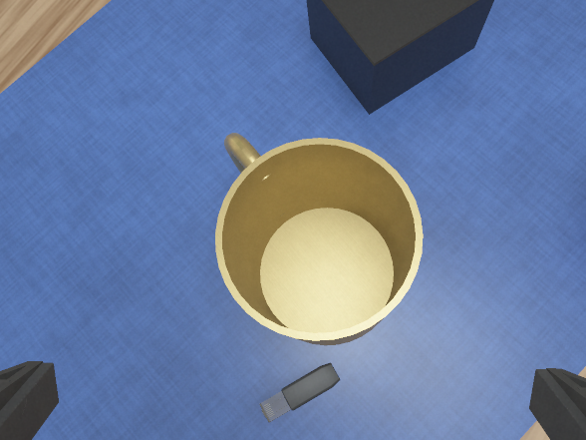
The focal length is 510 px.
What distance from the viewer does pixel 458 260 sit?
0.310m

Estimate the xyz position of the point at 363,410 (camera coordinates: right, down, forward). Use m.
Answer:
(0.041, 0.111, 0.294)

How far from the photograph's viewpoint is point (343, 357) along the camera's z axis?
302 millimetres

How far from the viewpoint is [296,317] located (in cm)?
30.7

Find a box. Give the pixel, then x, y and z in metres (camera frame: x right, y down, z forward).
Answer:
[395, 31], at (0.058, -0.107, 0.286)

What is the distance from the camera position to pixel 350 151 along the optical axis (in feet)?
0.742

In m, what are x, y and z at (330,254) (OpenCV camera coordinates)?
(0.023, 0.022, 0.315)

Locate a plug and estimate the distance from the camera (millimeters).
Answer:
(300,391), 289 millimeters

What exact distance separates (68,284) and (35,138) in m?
0.111

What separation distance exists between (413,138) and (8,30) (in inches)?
12.47

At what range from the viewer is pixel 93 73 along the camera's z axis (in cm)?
37.1

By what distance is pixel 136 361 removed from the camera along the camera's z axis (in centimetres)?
31.4

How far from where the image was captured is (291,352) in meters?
0.306

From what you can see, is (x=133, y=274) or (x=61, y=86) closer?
(x=133, y=274)

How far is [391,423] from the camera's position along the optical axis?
290mm

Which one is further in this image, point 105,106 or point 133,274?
point 105,106

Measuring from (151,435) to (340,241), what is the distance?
162mm

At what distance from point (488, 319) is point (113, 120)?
0.282 meters

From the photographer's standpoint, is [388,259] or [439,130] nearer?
[388,259]

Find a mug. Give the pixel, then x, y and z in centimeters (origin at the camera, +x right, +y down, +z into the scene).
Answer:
(317,237), at (1.5, 1.1, 31.9)
